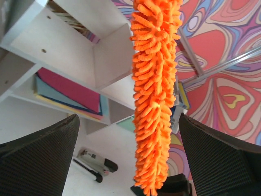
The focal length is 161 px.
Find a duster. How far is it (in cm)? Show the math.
Pixel: (155, 94)
Endpoints: (133, 96), (175, 98)
Size in the image = √((175 − 133)² + (98 − 96)²) = 42 px
Real size ≈ 6.6 cm
Distance = focal length × real size ÷ size in the image = 161 × 6.6 ÷ 42 = 25.3 cm
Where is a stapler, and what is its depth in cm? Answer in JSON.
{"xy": [95, 161], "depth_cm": 54.1}
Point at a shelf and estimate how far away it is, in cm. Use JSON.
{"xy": [61, 49], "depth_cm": 31.6}
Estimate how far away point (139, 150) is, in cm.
28.6
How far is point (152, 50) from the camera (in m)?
0.212
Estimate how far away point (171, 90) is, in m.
0.240
